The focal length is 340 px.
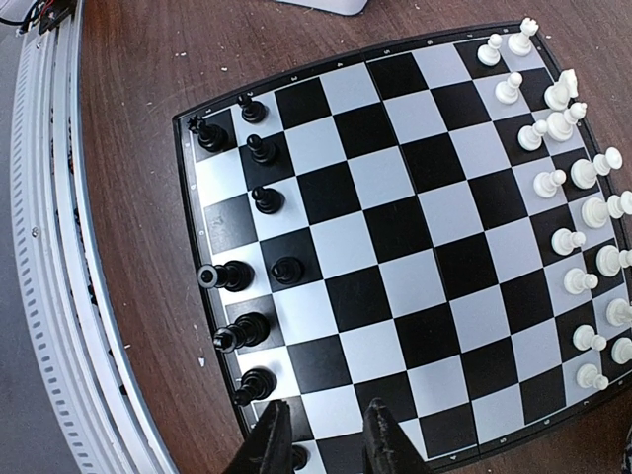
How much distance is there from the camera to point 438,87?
191 mm

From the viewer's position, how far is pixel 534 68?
182 millimetres

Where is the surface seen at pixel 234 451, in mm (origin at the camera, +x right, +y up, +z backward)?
(-62, -155, -200)

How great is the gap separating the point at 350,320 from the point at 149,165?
18.9cm

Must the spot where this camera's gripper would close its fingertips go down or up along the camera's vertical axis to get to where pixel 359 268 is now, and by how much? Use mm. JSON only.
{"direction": "up", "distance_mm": 36}

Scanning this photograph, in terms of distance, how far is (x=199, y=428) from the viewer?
8.11 inches

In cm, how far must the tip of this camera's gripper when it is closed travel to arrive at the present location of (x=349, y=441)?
10.9

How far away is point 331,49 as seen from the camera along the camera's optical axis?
223 millimetres

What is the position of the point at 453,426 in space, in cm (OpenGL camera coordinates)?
(7.9, -11.3, -16.6)

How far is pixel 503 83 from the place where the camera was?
17.8cm

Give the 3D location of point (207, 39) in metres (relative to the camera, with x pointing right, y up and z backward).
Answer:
(-0.097, 0.168, -0.243)

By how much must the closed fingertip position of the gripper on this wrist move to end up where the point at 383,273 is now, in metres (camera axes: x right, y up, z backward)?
(0.033, 0.033, -0.091)

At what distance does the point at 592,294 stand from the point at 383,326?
13.7 cm

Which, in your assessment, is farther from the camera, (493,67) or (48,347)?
(48,347)

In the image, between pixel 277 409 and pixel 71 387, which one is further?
pixel 71 387

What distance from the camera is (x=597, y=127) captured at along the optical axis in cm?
18.5

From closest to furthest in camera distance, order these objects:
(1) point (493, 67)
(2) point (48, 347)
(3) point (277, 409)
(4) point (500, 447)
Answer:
1. (3) point (277, 409)
2. (4) point (500, 447)
3. (1) point (493, 67)
4. (2) point (48, 347)

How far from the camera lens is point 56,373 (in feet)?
0.749

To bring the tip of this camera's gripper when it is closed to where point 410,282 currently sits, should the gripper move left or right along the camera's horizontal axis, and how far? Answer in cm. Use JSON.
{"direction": "right", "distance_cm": 4.8}

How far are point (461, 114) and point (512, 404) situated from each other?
18.1 centimetres

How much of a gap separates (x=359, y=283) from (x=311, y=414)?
0.275ft

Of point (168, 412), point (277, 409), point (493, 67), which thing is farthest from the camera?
point (168, 412)

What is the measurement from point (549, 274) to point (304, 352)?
153mm

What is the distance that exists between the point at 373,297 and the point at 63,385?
0.958 ft

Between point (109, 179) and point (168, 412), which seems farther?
point (109, 179)

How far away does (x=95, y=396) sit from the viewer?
0.222m

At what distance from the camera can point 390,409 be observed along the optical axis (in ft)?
0.569
